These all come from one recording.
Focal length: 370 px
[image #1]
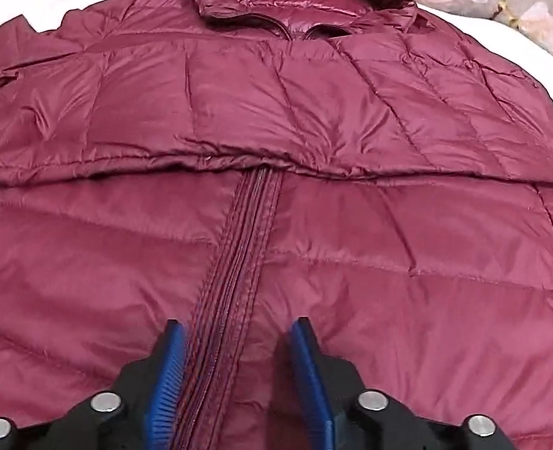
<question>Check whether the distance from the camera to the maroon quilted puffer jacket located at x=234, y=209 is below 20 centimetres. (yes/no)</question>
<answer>Yes</answer>
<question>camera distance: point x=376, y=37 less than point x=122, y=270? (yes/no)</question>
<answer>No</answer>
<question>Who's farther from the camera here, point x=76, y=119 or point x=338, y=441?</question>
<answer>point x=76, y=119</answer>
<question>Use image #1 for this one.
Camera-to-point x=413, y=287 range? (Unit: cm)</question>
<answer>13</answer>
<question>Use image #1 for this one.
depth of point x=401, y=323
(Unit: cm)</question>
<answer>12</answer>
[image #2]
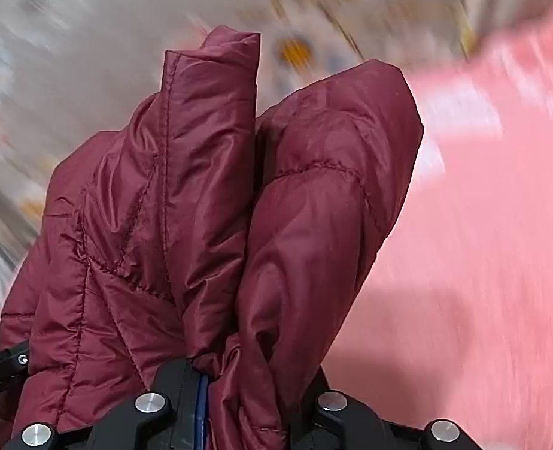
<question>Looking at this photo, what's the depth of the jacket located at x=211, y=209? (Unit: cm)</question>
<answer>10</answer>
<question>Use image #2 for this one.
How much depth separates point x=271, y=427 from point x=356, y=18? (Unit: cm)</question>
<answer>48</answer>
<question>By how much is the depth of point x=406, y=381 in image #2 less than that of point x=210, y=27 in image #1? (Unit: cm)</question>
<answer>6</answer>
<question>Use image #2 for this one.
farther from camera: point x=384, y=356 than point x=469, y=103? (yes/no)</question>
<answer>No</answer>
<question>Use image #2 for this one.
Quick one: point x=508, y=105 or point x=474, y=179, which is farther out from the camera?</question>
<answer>point x=508, y=105</answer>
